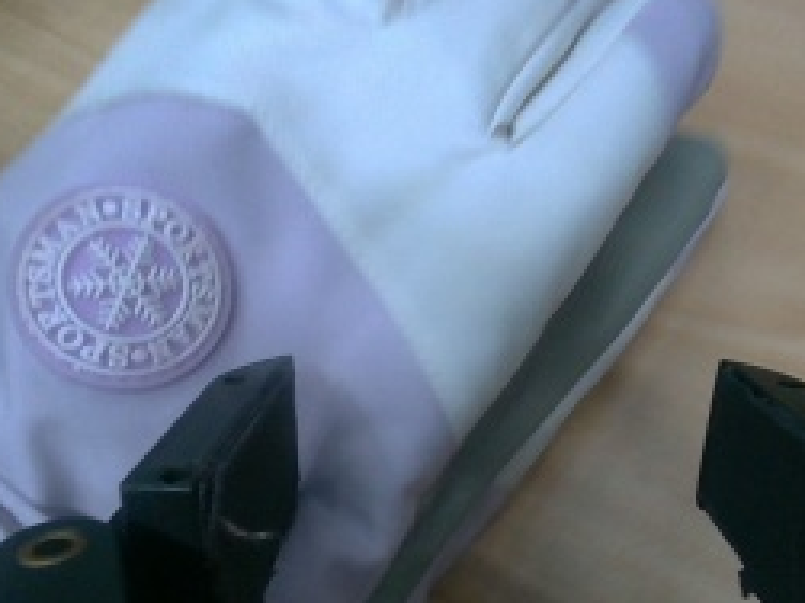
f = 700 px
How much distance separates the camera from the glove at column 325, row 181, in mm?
94 millimetres
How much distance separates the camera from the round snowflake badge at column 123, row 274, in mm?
87 millimetres
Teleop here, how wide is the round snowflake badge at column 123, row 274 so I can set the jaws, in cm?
2.6 centimetres
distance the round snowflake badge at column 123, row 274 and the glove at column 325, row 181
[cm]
2.9 centimetres
